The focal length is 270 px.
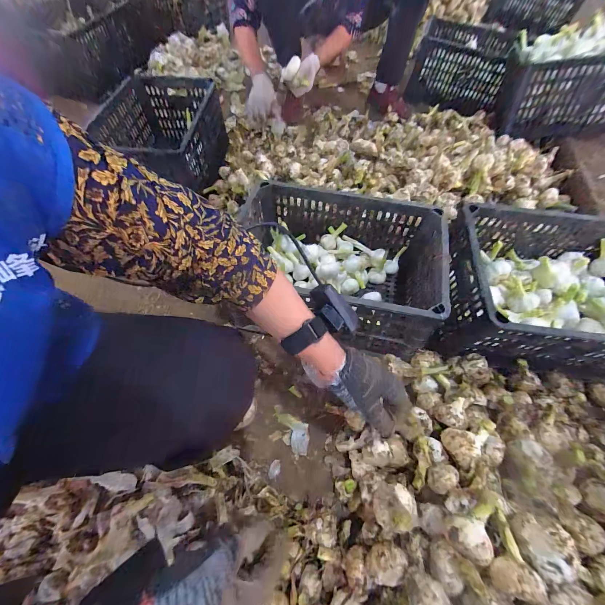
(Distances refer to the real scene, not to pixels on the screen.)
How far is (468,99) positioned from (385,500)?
1.62m

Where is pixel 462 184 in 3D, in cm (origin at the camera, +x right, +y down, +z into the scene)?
(46.7, -34.6, 79.5)

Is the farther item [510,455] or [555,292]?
[555,292]

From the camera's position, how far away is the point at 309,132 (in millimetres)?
1095

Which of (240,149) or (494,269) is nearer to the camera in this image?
(494,269)

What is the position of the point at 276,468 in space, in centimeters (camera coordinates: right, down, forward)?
(-5.1, 33.0, 54.2)

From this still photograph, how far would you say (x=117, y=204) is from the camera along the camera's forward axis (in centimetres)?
19.4

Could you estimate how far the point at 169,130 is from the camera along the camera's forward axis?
1054mm

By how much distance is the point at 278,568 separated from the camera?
0.932 ft

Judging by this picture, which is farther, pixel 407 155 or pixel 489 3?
pixel 489 3

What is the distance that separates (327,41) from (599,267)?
1192 millimetres

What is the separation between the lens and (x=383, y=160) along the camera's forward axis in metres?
0.78

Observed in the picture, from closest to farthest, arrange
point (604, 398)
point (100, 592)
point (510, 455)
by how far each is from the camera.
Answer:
1. point (100, 592)
2. point (510, 455)
3. point (604, 398)

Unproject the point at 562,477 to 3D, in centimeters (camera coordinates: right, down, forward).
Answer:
(45.4, 30.6, 47.5)

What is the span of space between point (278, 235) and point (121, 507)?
617mm

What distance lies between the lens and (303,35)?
50.78 inches

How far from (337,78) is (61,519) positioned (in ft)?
6.00

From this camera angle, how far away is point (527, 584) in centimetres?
31.0

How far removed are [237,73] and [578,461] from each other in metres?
1.72

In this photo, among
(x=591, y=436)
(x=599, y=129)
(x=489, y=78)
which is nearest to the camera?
(x=591, y=436)

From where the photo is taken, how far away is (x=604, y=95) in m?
0.87

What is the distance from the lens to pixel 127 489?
1.568 feet

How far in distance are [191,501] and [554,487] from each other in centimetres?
63.4
